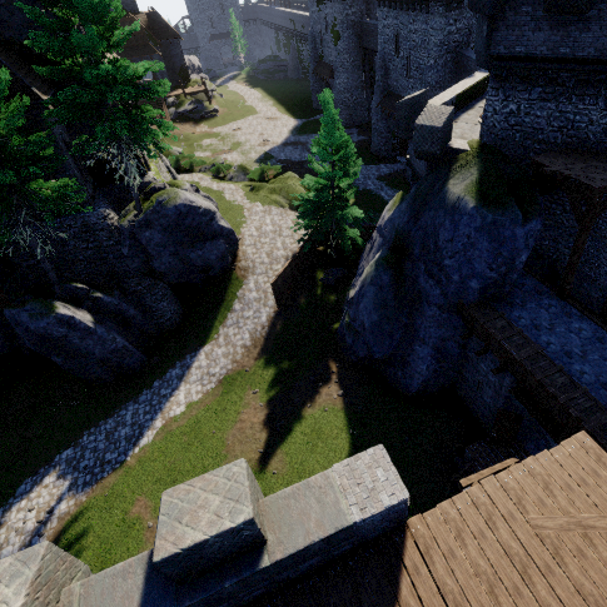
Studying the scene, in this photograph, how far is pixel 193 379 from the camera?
926 inches

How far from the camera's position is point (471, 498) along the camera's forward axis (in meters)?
7.21

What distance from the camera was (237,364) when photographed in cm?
2345

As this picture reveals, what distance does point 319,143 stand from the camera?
2338cm

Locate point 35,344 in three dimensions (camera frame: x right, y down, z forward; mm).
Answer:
(-13971, 2076, 22549)

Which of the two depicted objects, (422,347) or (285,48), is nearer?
(422,347)

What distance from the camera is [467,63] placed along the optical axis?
28249 mm

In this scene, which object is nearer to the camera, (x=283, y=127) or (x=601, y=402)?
(x=601, y=402)

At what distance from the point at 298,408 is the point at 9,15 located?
76.5ft

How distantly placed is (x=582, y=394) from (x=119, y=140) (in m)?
21.8

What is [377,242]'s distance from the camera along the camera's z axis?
855 inches

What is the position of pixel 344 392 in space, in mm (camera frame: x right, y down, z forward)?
(2219, 4570, 21040)

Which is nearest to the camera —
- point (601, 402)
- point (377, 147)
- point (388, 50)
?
point (601, 402)

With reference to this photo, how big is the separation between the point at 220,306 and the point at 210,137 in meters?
34.2

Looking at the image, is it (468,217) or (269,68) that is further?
(269,68)

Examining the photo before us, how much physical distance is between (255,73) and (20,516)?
79.0 metres

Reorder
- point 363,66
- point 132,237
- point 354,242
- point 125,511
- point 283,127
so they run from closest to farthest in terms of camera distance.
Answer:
point 125,511 → point 132,237 → point 354,242 → point 363,66 → point 283,127

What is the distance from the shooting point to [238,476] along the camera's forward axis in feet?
21.5

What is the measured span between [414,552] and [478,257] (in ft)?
38.9

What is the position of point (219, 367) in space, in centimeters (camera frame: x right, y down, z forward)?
(-469, 356, 2361)

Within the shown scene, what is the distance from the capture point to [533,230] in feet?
48.4

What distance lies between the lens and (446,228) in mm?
16677

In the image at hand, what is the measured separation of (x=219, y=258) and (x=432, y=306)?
14.0m
